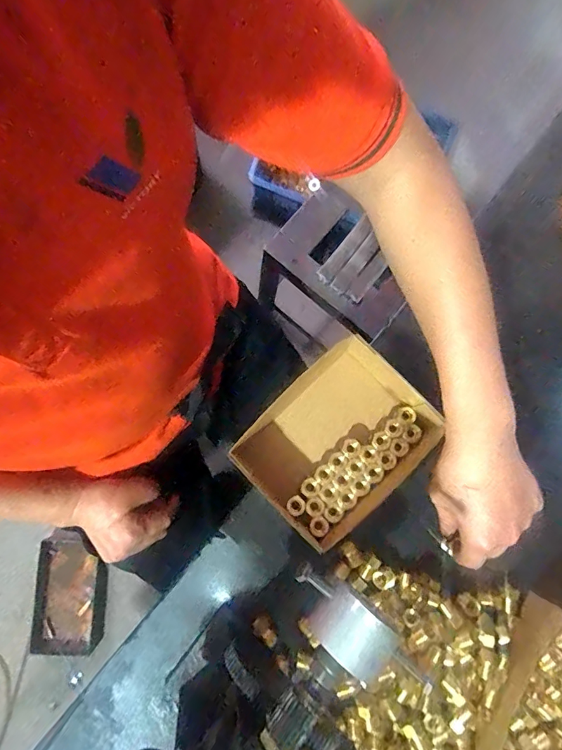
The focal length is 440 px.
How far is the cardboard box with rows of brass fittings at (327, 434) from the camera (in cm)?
40.7
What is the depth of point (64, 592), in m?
0.93
